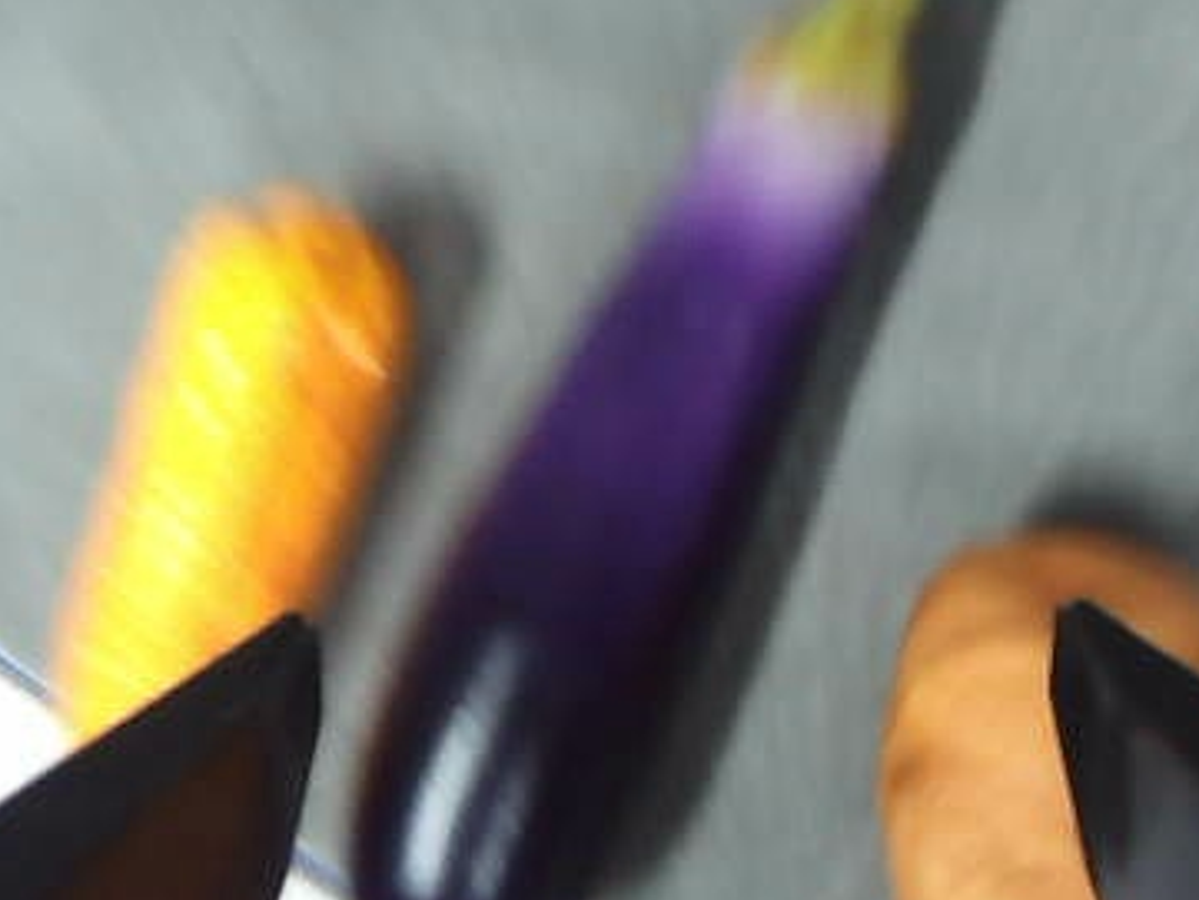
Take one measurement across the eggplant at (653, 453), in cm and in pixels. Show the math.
Physical size: about 4.1 cm
Edges: (538, 405), (752, 495)
Size in pixels = sqrt((752 - 538)^2 + (495 - 405)^2) = 232 px
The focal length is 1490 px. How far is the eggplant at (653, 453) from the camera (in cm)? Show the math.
Depth = focal length * physical size / size in pixels = 1490 * 4.1 / 232 = 26.3 cm
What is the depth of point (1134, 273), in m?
0.256
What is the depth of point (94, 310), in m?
0.358
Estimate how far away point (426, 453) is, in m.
0.311
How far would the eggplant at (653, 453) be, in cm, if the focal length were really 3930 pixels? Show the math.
Depth = focal length * physical size / size in pixels = 3930 * 4.1 / 232 = 69.5 cm
